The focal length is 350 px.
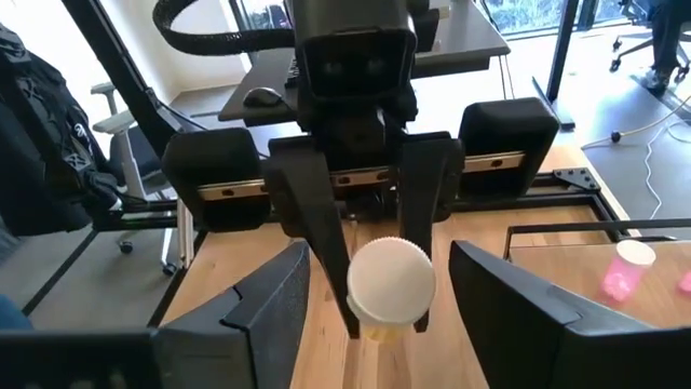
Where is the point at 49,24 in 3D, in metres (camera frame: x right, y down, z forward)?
(-1.871, -1.048, 2.135)

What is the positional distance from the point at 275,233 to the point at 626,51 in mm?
3116

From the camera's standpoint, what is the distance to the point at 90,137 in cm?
147.9

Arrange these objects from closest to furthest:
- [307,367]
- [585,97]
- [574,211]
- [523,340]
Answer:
1. [523,340]
2. [307,367]
3. [574,211]
4. [585,97]

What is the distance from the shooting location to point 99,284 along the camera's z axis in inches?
70.66

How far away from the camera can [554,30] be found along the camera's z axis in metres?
3.232

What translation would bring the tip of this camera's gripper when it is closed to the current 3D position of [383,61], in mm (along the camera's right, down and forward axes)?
(3, -76, 41)

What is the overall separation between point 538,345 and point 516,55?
348.7 centimetres

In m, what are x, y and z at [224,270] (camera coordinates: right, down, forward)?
(-0.231, 0.136, 0.625)

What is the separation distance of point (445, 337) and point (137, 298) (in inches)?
67.15

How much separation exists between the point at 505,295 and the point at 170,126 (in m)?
0.613

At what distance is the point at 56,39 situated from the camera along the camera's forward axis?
2.169 m

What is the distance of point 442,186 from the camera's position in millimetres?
163

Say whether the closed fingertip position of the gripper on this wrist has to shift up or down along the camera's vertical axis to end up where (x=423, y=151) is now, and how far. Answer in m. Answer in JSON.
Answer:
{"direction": "up", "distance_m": 0.038}

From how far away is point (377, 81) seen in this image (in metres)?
0.159

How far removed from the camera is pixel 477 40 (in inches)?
34.22

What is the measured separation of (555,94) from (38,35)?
10.783 ft

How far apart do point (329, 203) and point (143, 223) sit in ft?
2.437

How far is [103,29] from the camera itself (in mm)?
467

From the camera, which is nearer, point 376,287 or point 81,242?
point 376,287

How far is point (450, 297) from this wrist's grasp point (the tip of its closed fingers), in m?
0.448

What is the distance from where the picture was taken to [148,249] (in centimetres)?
193.4

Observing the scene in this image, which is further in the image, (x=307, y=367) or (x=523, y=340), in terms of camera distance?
(x=307, y=367)

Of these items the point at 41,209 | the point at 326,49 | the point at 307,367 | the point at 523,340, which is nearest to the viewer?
the point at 523,340

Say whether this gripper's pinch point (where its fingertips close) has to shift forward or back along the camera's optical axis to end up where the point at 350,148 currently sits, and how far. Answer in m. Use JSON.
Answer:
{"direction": "forward", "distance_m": 0.058}

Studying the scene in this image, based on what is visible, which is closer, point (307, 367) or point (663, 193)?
point (307, 367)

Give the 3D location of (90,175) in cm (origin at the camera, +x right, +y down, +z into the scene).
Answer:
(-53.2, -3.9, 70.1)
